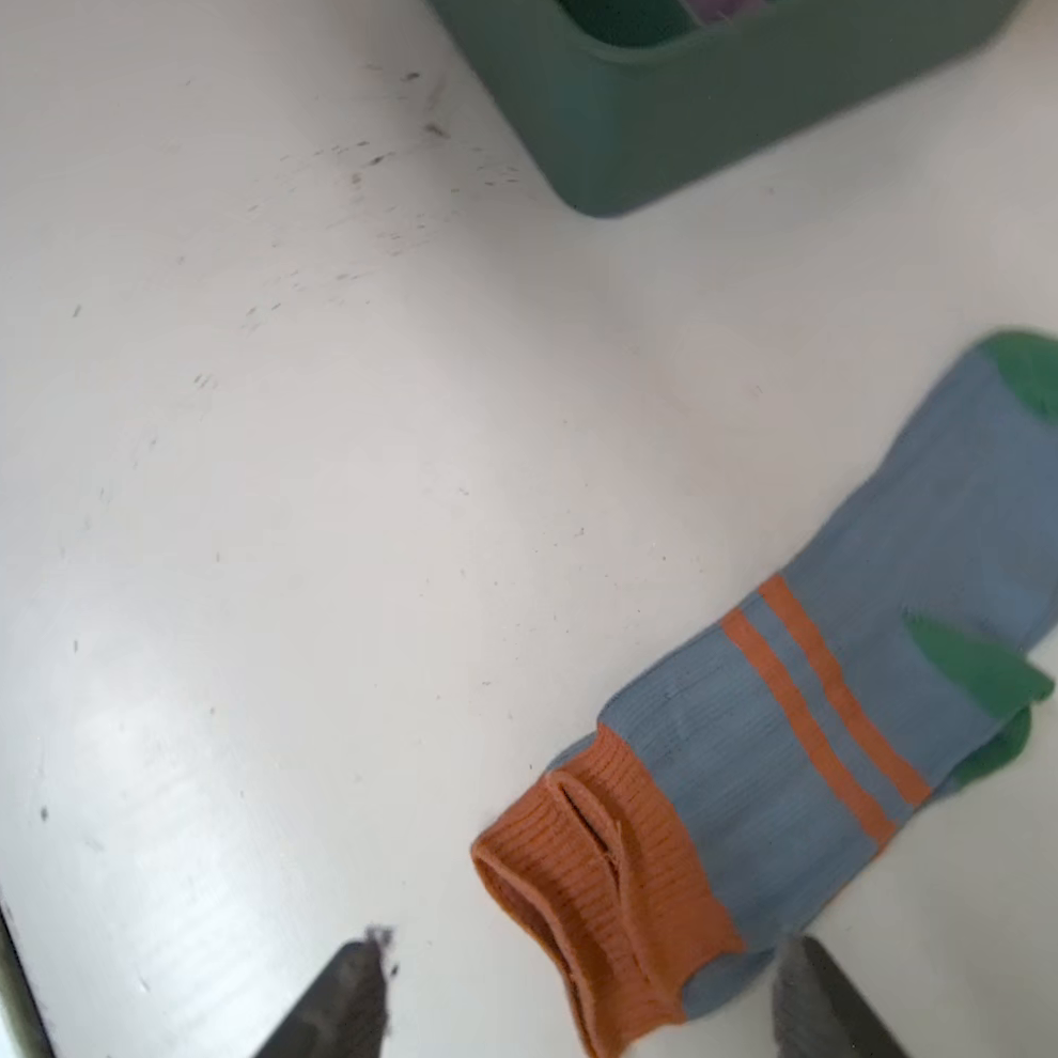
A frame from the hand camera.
Could you say which is larger in real life, the orange cuff or the sock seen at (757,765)?
A. the orange cuff
B. the sock

B.

how far and which way, in camera directions (left/right, up/down, forward/back), is the sock seen at (757,765) from the green divided tray seen at (642,97)?
A. left 4.0 centimetres; down 22.7 centimetres; back 0.5 centimetres
B. left 4.0 centimetres; up 22.7 centimetres; back 0.5 centimetres
C. right 4.0 centimetres; down 22.7 centimetres; back 0.5 centimetres
D. right 4.0 centimetres; up 22.7 centimetres; back 0.5 centimetres

C.

Which horizontal direction does the orange cuff take toward the sock in this image, right or left?
A. left
B. right

B.

